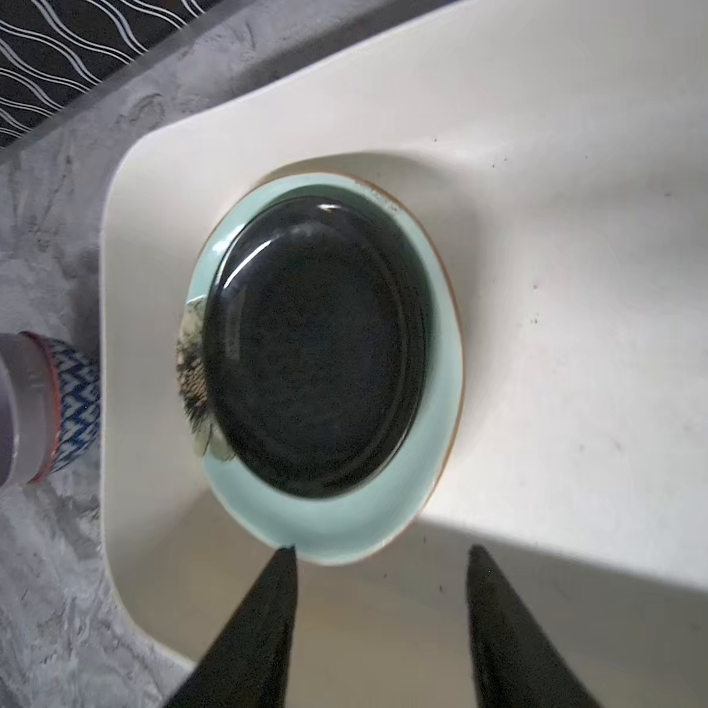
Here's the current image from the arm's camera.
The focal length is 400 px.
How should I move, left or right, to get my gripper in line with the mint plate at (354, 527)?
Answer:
Left
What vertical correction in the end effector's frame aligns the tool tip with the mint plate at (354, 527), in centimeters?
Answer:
8.5 centimeters down
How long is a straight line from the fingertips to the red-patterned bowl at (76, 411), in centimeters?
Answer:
32.8 centimeters
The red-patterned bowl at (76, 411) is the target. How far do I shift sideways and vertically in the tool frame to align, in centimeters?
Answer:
23.9 centimeters left, then 10.0 centimeters down
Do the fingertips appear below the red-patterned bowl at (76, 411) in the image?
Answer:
Yes
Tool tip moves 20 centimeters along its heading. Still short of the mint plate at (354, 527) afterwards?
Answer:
No
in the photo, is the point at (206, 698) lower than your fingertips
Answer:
Yes
